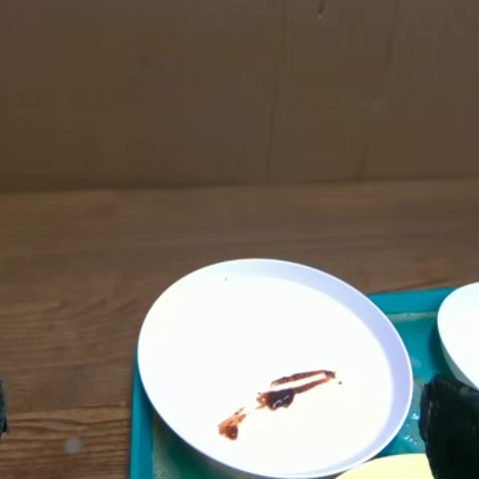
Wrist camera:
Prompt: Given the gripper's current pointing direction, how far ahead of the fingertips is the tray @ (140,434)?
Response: 4.3 in

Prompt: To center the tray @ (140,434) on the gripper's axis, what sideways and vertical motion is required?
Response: left: 1.7 in / down: 5.7 in

